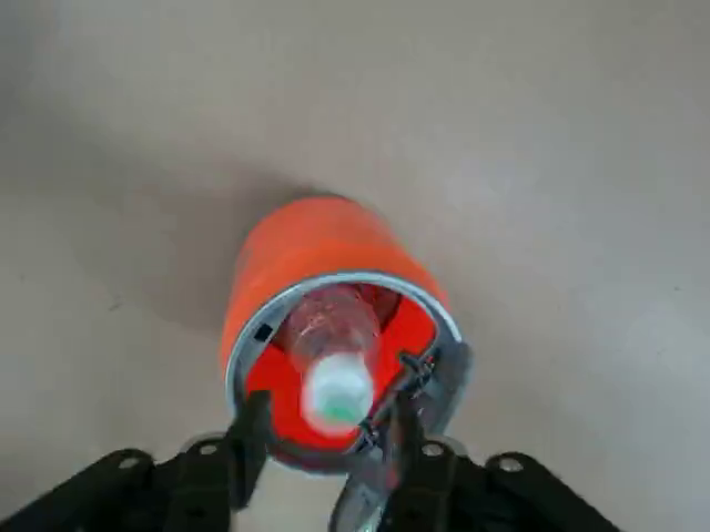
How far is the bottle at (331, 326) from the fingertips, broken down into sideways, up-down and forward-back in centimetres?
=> left 0.9, up 0.6, forward 10.0
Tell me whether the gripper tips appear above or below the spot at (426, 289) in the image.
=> below
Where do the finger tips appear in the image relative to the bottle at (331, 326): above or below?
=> below
